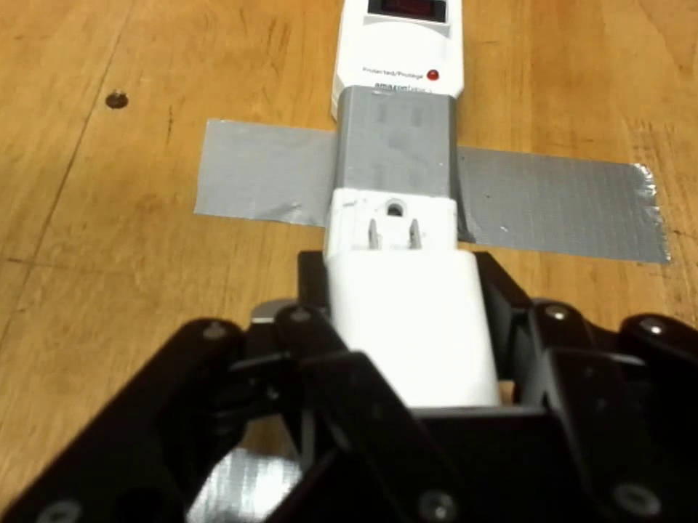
For the spot at 325,332 versus the spot at 409,302, the deeper object is the spot at 409,302.
The camera is separated from the spot at 592,406 by 8.7 cm.
Of the spot at 548,286 and the spot at 365,386, the one in front from the camera's view is the spot at 365,386.
Of the spot at 441,375 and the spot at 3,188, the more distant from the viewpoint is the spot at 3,188.
The direct distance between the spot at 548,286 and the spot at 3,188 works out to 21.4 cm.
The estimated distance from the spot at 592,406 to the spot at 409,302 is 6.6 cm.
In the real scene, the spot at 441,375 and the spot at 365,386 are separated by 5.5 cm, point to point.
